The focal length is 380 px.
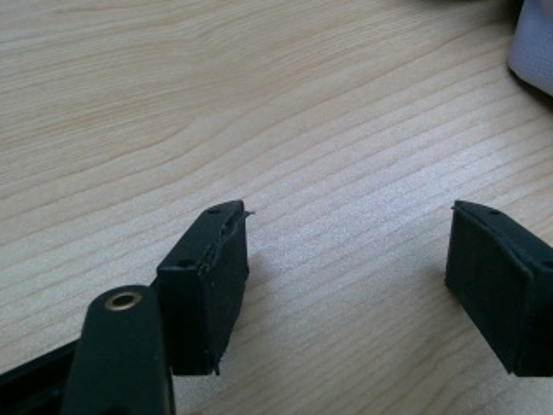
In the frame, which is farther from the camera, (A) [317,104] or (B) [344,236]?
(A) [317,104]

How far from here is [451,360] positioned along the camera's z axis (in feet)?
0.303

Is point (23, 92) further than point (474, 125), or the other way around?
point (23, 92)

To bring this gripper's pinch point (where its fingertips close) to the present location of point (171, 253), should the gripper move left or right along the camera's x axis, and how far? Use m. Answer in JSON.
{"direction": "left", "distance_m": 0.040}

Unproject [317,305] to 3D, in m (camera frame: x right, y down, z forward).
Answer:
(0.011, 0.027, 0.103)

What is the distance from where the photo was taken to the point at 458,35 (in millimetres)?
156

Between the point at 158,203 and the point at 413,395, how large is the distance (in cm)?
9.3

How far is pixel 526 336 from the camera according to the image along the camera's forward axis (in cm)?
6.3

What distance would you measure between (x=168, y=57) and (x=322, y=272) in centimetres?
11.3

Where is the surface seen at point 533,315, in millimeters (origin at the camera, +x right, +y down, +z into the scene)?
(45, 19, 61)

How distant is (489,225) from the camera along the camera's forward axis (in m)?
0.074

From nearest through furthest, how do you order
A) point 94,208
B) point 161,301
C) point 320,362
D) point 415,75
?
point 161,301, point 320,362, point 94,208, point 415,75

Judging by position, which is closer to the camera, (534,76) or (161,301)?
(161,301)

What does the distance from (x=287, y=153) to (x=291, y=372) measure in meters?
0.071

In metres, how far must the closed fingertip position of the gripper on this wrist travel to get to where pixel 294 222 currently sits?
0.015

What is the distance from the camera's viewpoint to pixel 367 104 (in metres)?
0.140

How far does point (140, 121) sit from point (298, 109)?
58 millimetres

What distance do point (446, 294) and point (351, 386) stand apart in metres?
0.036

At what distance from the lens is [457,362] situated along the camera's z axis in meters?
0.092

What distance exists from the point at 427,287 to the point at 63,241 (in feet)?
0.360

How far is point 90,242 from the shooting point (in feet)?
0.391

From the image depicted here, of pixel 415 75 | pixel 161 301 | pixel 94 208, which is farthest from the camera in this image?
pixel 415 75

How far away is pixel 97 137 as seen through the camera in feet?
0.463

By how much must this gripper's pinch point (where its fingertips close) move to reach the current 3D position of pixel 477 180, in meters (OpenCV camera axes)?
(0.047, -0.016, 0.007)

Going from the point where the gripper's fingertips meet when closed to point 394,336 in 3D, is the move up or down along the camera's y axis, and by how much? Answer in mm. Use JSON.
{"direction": "down", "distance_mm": 27}

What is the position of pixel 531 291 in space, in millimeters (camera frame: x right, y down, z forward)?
(44, 14, 60)

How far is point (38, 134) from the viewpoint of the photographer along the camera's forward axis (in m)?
0.144
